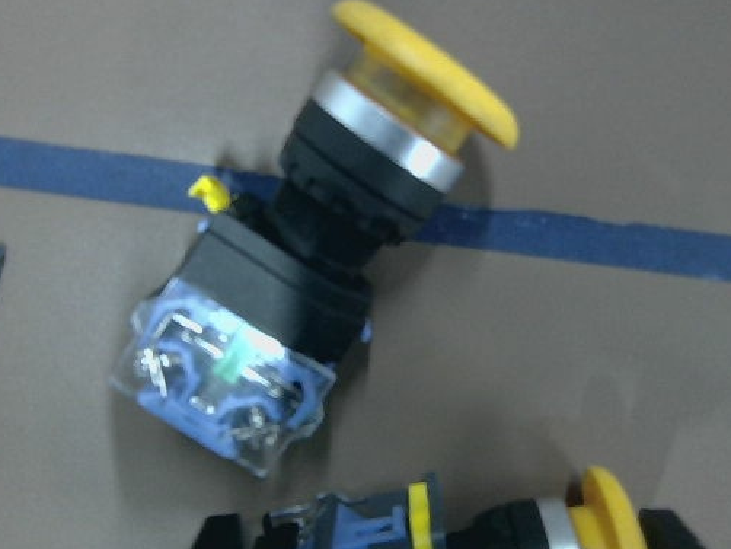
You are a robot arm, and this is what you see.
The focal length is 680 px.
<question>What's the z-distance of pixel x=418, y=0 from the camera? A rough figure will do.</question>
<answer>13 cm.</answer>
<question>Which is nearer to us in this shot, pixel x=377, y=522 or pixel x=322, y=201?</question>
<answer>Pixel x=322, y=201.</answer>
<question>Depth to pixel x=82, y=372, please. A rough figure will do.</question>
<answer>15 cm.</answer>
